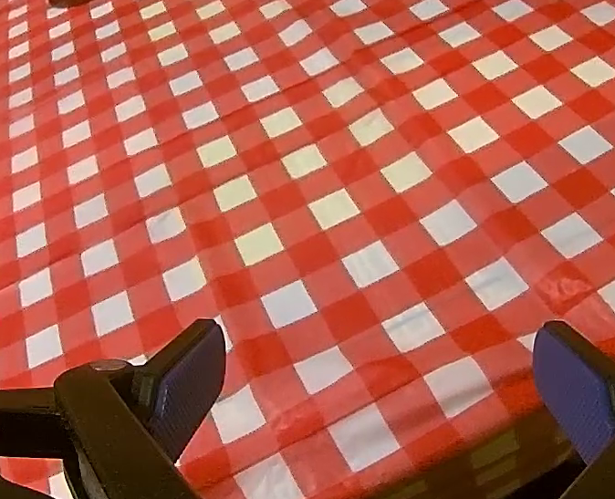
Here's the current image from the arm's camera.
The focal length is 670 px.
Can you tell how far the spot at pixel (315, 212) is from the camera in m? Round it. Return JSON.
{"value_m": 0.45}

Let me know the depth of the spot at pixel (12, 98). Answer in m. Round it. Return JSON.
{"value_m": 0.65}

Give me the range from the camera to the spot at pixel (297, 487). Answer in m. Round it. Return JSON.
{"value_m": 0.33}

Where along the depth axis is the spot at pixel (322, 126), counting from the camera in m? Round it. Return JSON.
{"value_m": 0.50}

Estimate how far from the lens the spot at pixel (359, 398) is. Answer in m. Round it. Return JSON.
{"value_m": 0.34}

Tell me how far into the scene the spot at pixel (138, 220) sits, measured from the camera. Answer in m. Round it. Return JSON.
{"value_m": 0.49}

